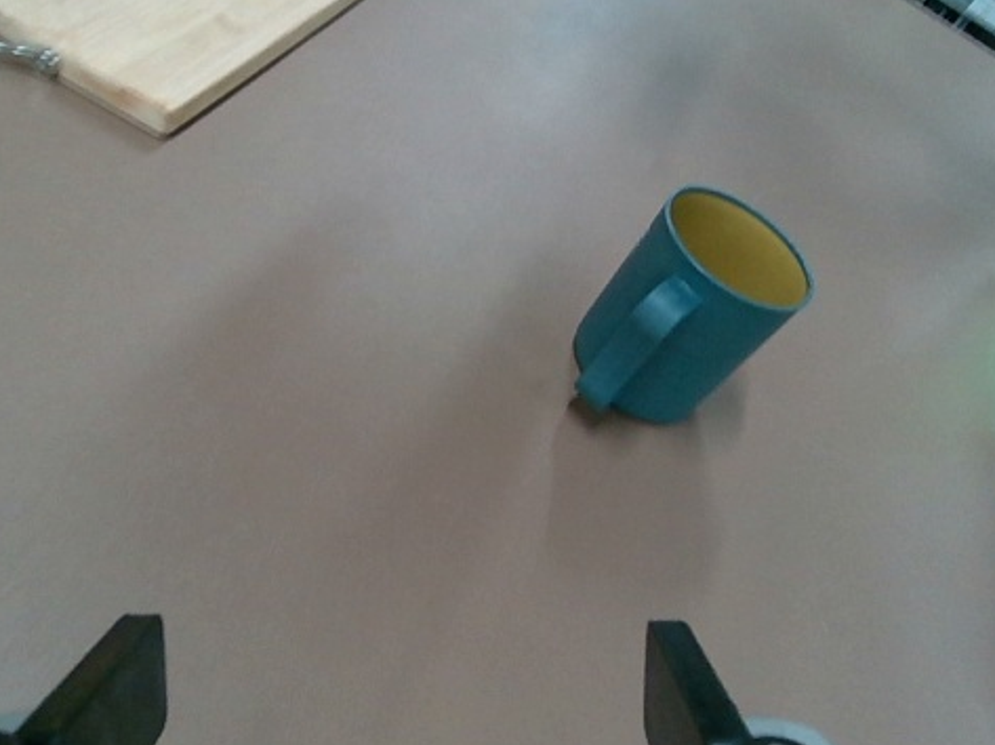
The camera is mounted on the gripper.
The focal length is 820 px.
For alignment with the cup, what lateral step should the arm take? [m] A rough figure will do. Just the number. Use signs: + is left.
-0.12
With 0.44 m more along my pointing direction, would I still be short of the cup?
No
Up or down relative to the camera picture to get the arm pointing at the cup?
up
